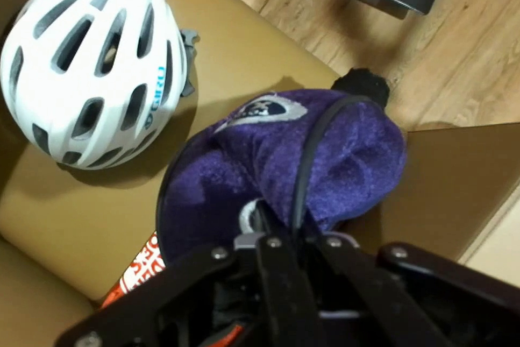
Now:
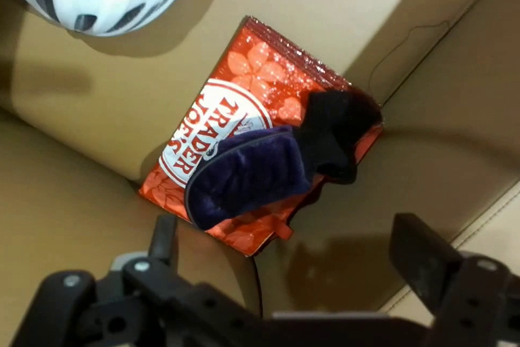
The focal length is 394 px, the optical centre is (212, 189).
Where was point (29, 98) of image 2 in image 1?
[14, 218]
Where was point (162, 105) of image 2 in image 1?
[130, 231]
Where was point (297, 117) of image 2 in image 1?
hidden
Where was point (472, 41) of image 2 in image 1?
[386, 194]
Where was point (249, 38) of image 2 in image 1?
hidden
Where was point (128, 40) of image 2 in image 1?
[107, 174]
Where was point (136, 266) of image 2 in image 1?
on the gripper
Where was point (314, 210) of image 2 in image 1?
hidden
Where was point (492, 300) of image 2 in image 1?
on the gripper
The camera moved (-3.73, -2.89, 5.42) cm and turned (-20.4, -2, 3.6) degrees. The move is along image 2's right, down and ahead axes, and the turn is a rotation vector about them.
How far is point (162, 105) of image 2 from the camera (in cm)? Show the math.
In image 1: (130, 231)
Lens distortion: small
Without the rotation = (130, 231) rotated by (20.4, 2, -3.6) degrees = (141, 94)
Disparity in x = 141 - 162 = -21 px
Pixels from centre = 141 - 212 = -71 px
Depth = (focal length * move right - pixels from centre * move ahead) / disparity = (394 * (-3.73) - (-71) * 5.42) / (-21) = (-1469.62 - (-384.82)) / (-21) = -1084.8 / (-21) = 51.7 cm
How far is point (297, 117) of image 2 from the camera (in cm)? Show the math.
In image 1: hidden, so can't triangulate
Estimated depth ~ 48.6 cm
